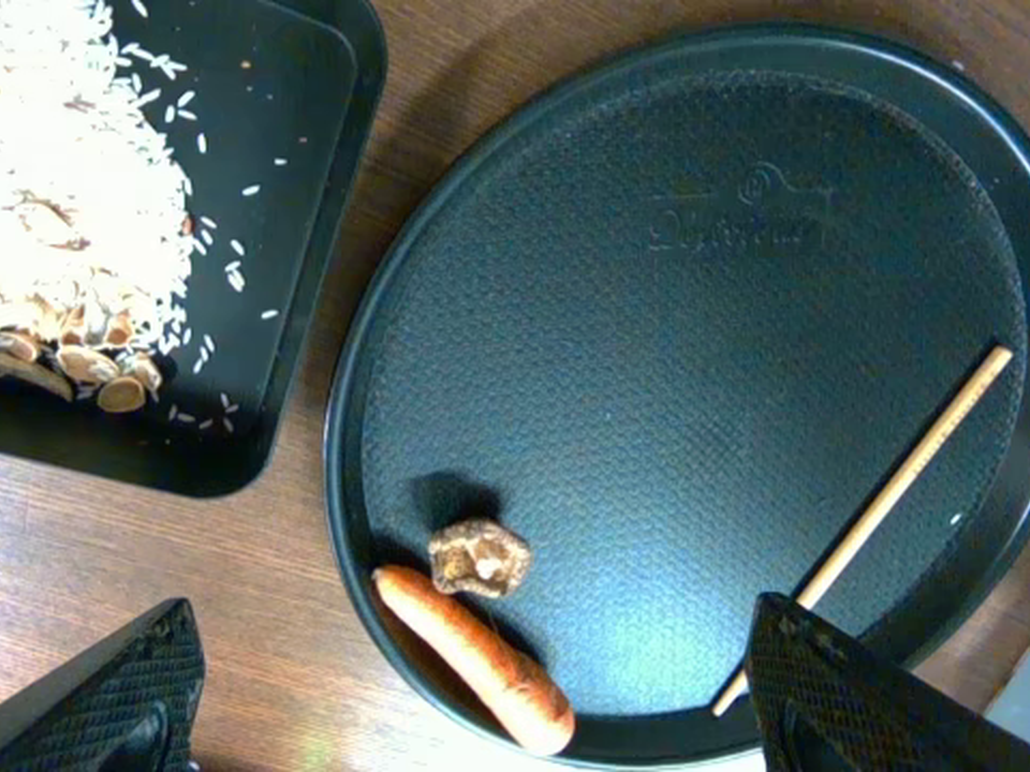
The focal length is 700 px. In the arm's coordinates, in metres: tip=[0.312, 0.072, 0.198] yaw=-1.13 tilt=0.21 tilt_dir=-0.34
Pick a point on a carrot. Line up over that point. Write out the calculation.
Carrot: pixel (505, 676)
Spot straight below the gripper: (403, 321)
Error right in the image ≈ 0.043 m
Error up in the image ≈ -0.167 m
Image right, in the arm's axes = (cos(yaw), sin(yaw)) = (cos(-1.13), sin(-1.13)) = (0.427, -0.904)
Image up, in the arm's axes = (-sin(yaw), cos(yaw)) = (0.904, 0.427)
Move = error right × image right + error up × image up = 0.043 × (0.427, -0.904) + (-0.167) × (0.904, 0.427) = (-0.133, -0.110) m
Target = tip + move = (0.312, 0.072) + (-0.133, -0.110) = (0.179, -0.038) m
Distance to move = √((-0.133)² + (-0.110)²) = 0.173 m
Already lined up (within 0.02 m)? 0.173 ≥ 0.02, so no
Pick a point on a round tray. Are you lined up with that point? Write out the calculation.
Round tray: pixel (704, 281)
Spot straight below the gripper: (403, 321)
Error right in the image ≈ 0.133 m
Error up in the image ≈ 0.014 m
Image right, in the arm's axes = (cos(yaw), sin(yaw)) = (cos(-1.13), sin(-1.13)) = (0.427, -0.904)
Image up, in the arm's axes = (-sin(yaw), cos(yaw)) = (0.904, 0.427)
Move = error right × image right + error up × image up = 0.133 × (0.427, -0.904) + 0.014 × (0.904, 0.427) = (0.069, -0.114) m
Target = tip + move = (0.312, 0.072) + (0.069, -0.114) = (0.381, -0.042) m
Distance to move = √(0.069² + (-0.114)²) = 0.133 m
Lined up (within 0.02 m)? 0.133 ≥ 0.02, so no
